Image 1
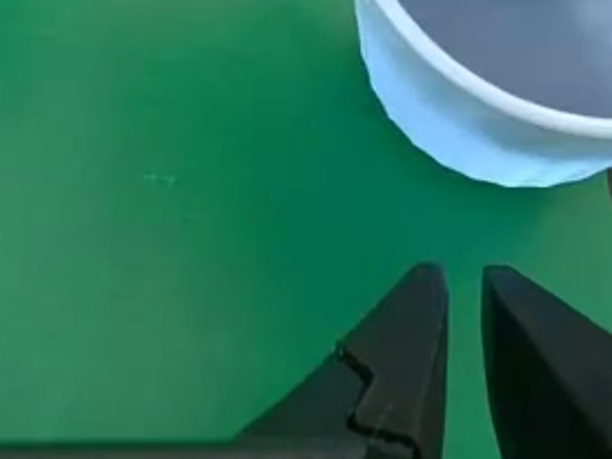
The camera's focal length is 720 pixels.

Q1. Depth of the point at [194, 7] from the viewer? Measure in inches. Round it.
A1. 7 inches, roughly.

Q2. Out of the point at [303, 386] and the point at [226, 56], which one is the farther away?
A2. The point at [226, 56] is further away.

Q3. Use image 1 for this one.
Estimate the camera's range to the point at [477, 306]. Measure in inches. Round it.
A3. Maybe 7 inches.

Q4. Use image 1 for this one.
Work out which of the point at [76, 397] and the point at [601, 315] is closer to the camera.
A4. The point at [76, 397] is in front.

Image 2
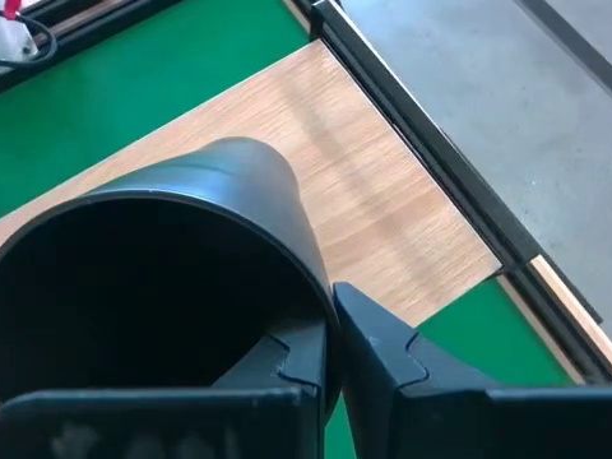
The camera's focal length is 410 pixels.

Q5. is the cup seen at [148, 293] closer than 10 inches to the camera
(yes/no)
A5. Yes.

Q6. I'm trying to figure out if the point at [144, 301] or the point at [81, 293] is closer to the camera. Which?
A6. It looks like the point at [81, 293] is nearer.

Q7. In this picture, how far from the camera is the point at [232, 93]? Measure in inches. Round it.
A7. I'd say 11 inches.

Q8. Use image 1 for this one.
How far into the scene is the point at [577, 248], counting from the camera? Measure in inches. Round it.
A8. About 8 inches.

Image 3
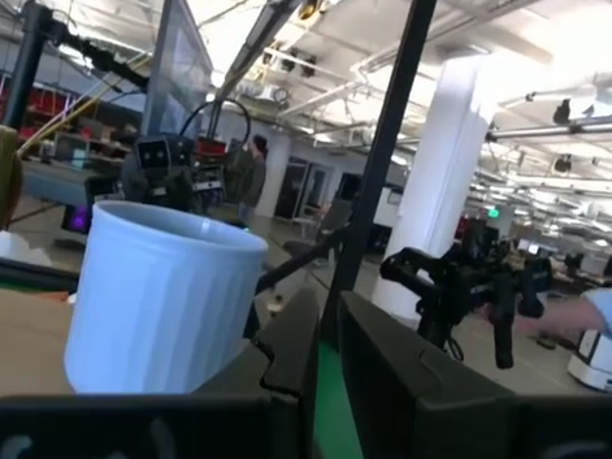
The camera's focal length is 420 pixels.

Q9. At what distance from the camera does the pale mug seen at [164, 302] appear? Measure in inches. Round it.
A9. The camera is 8 inches from the pale mug seen at [164, 302].

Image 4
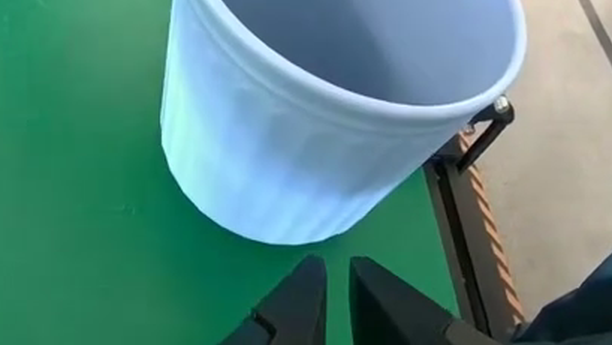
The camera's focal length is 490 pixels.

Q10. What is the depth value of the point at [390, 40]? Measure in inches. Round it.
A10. 6 inches, roughly.

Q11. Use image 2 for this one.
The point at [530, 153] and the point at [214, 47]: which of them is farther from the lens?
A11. My answer is the point at [530, 153].

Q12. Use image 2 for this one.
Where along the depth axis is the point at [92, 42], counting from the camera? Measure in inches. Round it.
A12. Roughly 19 inches from the viewpoint.

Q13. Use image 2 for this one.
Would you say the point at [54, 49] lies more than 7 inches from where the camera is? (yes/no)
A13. Yes.

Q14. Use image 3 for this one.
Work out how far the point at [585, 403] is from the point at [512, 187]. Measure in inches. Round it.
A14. That's roughly 216 inches.

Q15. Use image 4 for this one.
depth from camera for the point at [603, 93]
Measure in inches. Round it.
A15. 75 inches or so.

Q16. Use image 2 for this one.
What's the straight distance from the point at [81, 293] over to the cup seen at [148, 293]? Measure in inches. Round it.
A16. I'd say 1 inch.

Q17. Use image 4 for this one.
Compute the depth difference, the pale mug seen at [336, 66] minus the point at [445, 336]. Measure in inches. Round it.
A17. 4 inches behind.

